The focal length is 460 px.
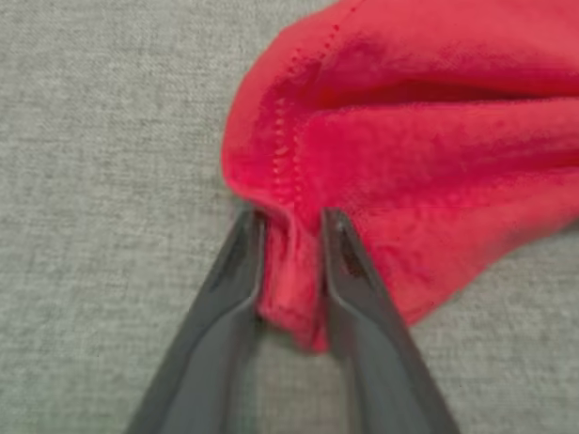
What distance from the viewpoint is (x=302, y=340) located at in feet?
0.280

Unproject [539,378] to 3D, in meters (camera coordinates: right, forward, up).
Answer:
(0.045, 0.083, -0.029)

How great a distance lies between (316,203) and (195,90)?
0.042 meters

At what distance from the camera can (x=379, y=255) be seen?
92mm

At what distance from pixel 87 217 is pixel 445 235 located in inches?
2.91

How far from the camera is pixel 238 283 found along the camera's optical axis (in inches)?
3.12

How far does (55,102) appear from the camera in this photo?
0.357 feet

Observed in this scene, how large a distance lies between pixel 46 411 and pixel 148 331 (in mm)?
22

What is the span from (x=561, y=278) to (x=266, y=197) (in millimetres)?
61

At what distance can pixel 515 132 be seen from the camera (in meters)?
0.095

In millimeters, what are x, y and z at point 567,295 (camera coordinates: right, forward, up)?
(54, 89, -15)

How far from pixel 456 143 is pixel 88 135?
8.2cm

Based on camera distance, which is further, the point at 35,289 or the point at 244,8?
the point at 244,8

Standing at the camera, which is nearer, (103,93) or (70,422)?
(70,422)

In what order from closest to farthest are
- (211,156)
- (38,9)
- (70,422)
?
(70,422) → (211,156) → (38,9)

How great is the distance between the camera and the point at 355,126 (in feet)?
0.326

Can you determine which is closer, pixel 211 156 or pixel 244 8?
pixel 211 156

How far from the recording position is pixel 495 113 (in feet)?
0.319

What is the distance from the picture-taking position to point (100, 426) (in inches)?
3.12

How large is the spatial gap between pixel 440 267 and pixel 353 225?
19 mm

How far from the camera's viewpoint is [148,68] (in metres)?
0.114

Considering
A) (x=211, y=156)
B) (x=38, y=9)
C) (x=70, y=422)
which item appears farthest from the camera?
(x=38, y=9)

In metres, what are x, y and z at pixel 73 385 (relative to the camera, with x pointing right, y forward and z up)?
(-0.038, 0.082, -0.030)
